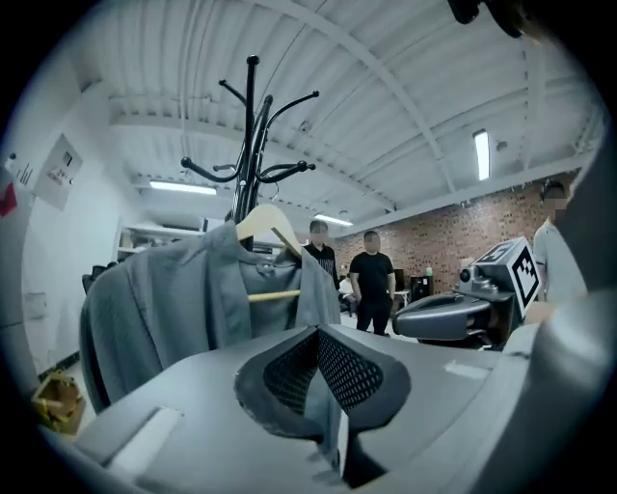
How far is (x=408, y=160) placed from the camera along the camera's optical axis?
1818mm

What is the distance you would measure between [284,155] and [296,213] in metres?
1.810

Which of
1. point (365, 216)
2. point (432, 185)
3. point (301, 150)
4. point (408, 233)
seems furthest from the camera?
point (365, 216)

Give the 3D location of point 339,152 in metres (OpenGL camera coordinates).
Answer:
(0.431, 1.395, -1.856)

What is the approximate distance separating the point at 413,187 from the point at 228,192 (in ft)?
12.445

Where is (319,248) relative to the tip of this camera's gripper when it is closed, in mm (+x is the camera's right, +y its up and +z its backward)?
(93, 59, -1416)

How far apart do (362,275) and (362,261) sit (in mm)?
162

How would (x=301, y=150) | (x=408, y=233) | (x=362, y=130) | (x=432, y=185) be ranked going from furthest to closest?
(x=408, y=233) → (x=432, y=185) → (x=301, y=150) → (x=362, y=130)

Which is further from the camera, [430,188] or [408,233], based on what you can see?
[408,233]

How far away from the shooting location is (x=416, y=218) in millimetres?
2779

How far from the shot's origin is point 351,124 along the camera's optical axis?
4.521ft

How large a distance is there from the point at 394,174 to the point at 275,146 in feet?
6.673

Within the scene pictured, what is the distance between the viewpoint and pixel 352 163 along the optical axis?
2.061 m

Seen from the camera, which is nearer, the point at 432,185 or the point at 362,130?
the point at 362,130

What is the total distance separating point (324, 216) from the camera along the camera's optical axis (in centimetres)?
316.0

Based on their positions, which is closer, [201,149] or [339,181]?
[201,149]

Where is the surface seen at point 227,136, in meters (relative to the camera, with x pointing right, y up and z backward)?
(-0.975, 1.324, -1.311)

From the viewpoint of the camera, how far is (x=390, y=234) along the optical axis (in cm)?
329.9

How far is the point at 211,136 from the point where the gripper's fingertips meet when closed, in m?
2.106

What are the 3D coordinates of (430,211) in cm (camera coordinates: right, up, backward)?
(257.1, 79.8, -252.9)

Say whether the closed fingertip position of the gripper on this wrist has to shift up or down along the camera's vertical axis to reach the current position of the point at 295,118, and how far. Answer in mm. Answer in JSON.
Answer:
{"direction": "up", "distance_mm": 1527}

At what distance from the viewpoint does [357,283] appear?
1.625 meters

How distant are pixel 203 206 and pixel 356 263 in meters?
3.310

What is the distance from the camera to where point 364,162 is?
202.4cm

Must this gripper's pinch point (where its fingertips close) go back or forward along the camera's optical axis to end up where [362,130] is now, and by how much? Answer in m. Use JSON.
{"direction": "forward", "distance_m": 1.336}

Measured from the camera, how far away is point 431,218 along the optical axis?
98.80 inches

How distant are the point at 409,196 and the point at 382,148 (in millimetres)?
1684
